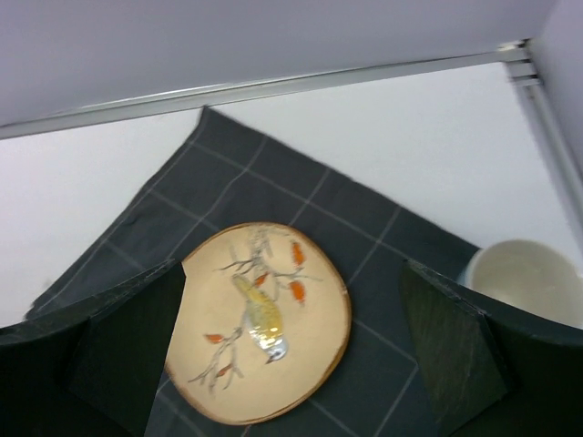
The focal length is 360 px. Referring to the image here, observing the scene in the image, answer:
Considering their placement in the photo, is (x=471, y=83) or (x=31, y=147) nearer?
(x=471, y=83)

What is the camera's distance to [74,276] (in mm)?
447

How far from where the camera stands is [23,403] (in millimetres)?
64

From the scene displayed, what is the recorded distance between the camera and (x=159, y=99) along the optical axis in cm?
56.9

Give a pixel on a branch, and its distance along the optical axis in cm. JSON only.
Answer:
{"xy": [223, 349], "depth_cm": 36.9}

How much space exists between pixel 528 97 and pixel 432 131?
0.142 meters

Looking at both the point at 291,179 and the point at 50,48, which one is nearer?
the point at 291,179

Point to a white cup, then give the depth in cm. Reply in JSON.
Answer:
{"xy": [524, 278], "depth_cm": 29.4}

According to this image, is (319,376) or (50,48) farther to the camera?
(50,48)

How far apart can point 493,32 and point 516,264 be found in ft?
1.195

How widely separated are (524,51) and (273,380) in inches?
21.30

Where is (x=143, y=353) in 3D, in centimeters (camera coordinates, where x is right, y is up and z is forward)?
(-4.5, -4.2, 11.0)

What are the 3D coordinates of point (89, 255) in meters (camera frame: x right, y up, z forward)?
(-0.254, -0.049, 0.456)

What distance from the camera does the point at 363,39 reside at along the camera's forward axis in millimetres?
493

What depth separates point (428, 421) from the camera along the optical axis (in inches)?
12.43

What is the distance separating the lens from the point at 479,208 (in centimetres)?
39.4

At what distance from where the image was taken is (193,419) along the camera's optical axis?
34.8 centimetres

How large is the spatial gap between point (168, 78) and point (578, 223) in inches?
22.25

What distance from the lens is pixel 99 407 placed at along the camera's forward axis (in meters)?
0.086
